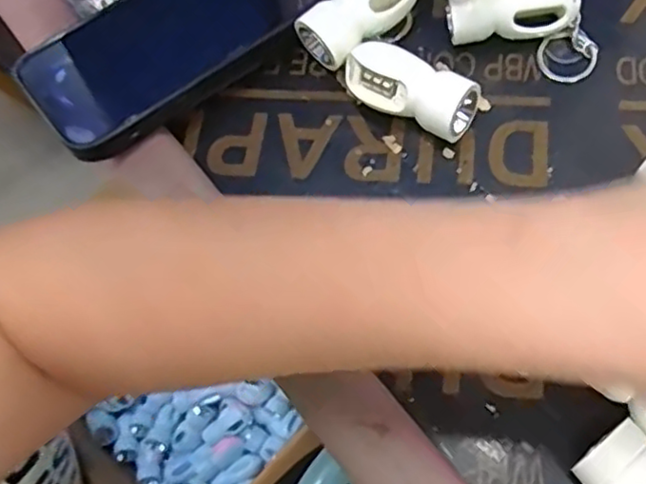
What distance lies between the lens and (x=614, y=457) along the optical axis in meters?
0.226

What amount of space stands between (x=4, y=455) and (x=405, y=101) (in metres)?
0.213

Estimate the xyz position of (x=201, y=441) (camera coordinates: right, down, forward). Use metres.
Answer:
(-0.150, 0.258, 0.922)

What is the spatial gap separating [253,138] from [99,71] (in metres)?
0.101

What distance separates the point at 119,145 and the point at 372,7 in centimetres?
13.7

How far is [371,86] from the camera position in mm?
321

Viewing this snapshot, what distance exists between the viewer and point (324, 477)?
0.353 metres

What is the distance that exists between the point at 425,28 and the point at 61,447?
0.623 metres

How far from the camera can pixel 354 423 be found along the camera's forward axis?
268 mm

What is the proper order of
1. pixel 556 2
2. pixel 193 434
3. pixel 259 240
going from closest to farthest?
pixel 259 240, pixel 556 2, pixel 193 434

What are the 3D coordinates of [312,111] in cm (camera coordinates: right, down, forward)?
(-0.4, -6.6, 34.5)

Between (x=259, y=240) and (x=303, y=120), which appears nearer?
(x=259, y=240)

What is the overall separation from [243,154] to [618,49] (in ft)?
0.643

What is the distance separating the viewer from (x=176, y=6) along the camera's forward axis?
38.5 centimetres

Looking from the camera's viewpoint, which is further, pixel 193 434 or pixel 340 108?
pixel 193 434

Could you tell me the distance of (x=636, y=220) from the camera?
16.8 centimetres

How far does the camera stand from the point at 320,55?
1.133 feet

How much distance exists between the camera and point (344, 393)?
27.3cm

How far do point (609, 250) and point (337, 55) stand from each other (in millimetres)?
203

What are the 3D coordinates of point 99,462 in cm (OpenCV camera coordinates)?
(-26.4, 26.9, 89.6)

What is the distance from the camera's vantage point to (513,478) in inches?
10.25

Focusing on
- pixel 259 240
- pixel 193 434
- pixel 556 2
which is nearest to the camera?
pixel 259 240
